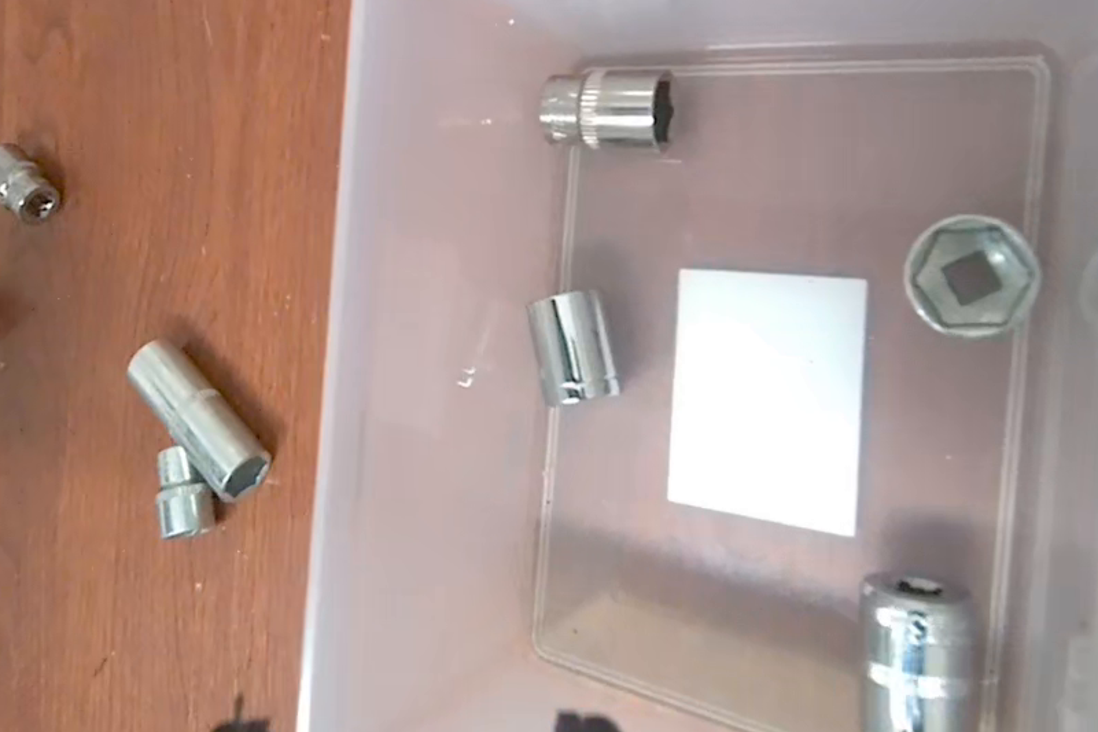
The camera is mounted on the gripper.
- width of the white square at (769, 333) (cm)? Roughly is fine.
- 3 cm
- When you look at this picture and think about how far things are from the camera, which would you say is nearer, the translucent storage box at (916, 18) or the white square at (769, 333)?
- the translucent storage box
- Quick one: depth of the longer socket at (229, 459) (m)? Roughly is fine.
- 0.25 m
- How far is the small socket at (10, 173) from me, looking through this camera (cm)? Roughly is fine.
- 31 cm
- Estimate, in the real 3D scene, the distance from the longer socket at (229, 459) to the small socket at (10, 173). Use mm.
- 130 mm
